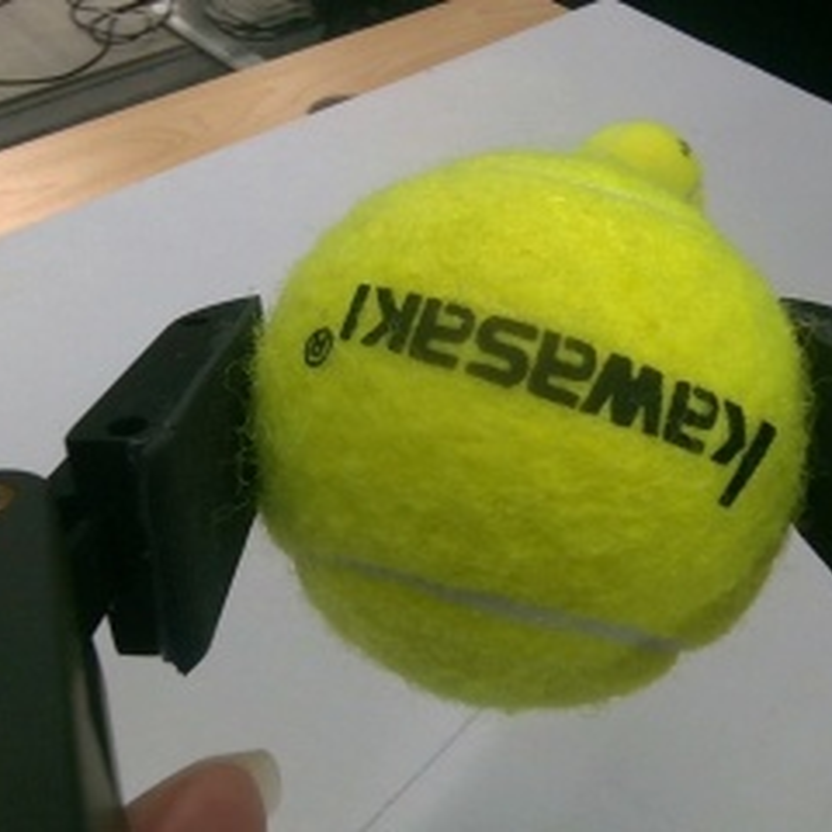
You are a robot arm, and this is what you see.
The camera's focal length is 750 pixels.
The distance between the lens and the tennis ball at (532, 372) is 8 cm.
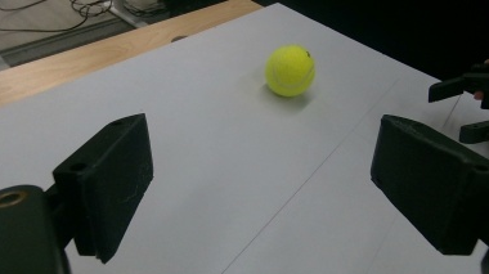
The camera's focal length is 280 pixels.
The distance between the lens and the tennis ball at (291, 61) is 34 cm.
